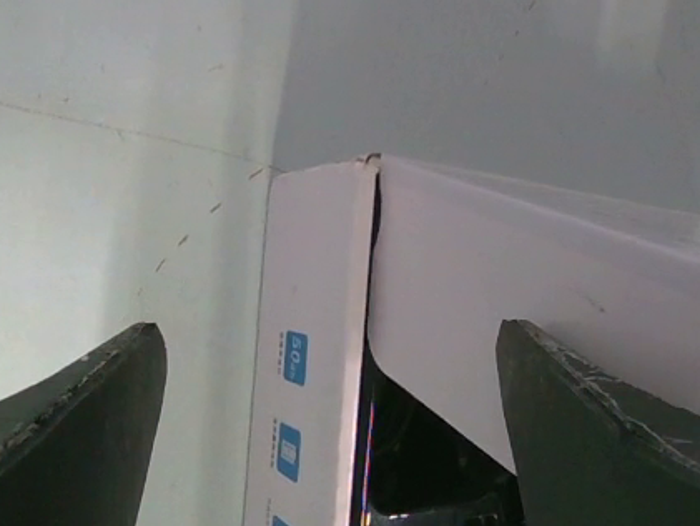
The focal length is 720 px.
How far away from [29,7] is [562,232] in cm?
16.4

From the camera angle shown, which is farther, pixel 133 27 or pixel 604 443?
pixel 133 27

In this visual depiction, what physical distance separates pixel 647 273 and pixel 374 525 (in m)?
0.119

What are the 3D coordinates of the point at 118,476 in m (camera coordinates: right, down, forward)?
(-0.038, 0.035, 0.117)

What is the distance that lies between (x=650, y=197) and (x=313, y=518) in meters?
0.251

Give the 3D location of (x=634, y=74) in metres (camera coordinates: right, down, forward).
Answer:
(0.142, -0.094, 0.358)

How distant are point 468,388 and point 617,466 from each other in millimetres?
81

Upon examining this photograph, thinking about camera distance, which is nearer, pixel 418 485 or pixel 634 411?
pixel 634 411

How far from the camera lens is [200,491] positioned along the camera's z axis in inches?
9.33

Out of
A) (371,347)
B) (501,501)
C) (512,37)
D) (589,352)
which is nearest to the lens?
(589,352)

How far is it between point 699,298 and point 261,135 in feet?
0.526

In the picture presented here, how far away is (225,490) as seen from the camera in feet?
0.795

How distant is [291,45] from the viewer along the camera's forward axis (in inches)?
9.91

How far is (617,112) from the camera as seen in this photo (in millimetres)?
351

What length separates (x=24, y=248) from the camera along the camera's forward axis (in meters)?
0.205

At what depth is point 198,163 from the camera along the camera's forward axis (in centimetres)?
23.4

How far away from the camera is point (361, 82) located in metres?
0.269

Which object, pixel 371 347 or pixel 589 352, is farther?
pixel 371 347

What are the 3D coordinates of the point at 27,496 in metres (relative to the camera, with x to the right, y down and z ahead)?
(-0.038, 0.028, 0.084)

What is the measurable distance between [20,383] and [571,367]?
161 millimetres

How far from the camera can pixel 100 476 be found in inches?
4.28

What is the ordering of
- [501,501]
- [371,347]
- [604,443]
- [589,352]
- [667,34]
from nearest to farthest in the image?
[604,443], [589,352], [371,347], [501,501], [667,34]

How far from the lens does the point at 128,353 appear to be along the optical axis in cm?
12.2
